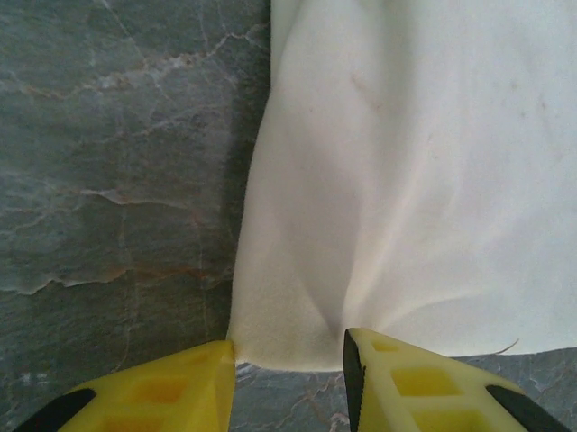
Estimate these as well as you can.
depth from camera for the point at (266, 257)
3.6in.
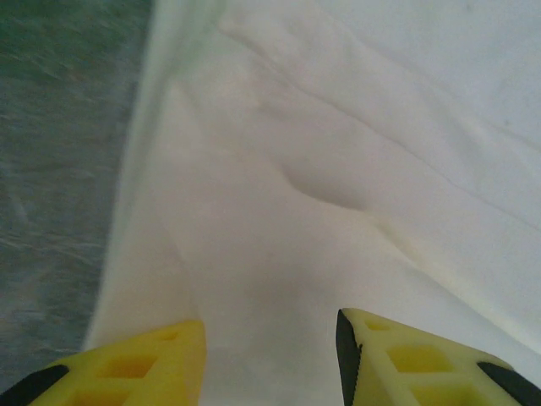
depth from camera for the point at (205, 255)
4.0in.
